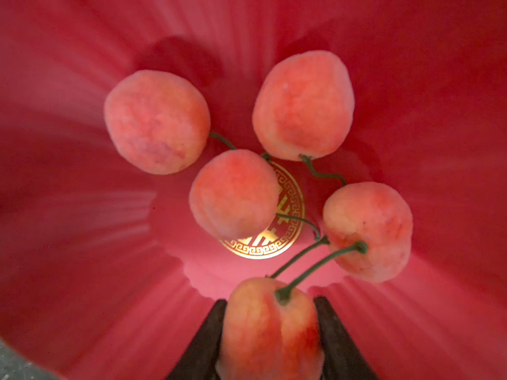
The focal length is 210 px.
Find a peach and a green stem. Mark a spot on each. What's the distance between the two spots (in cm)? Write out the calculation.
Peach: at (155, 107), depth ≈ 8.1 cm
Green stem: at (283, 293), depth ≈ 8.0 cm
Difference in the image plane ≈ 8.2 cm
Depth difference = 8.1 - 8.0 = 0.1 cm
Total distance = √(difference in the image plane² + depth difference²) = √(8.2² + 0.1²) = 8.2 cm
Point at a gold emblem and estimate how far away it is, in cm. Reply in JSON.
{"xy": [264, 246], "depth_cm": 13.3}
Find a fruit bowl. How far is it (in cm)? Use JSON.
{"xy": [99, 275], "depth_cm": 12.4}
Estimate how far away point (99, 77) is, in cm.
9.7
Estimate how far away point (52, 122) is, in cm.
9.7
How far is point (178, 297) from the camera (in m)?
0.141
